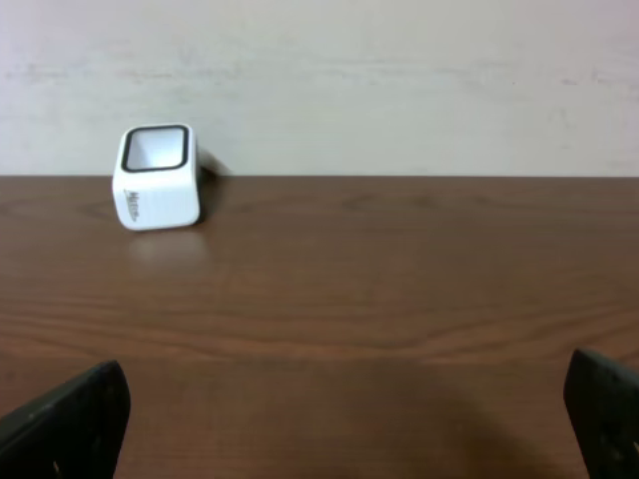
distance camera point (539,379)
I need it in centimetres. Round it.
29 centimetres
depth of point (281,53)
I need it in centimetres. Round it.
53 centimetres
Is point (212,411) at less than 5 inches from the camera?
no
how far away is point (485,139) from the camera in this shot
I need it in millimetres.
571 millimetres
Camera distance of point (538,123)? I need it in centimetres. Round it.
56 centimetres
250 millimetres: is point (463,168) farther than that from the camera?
yes
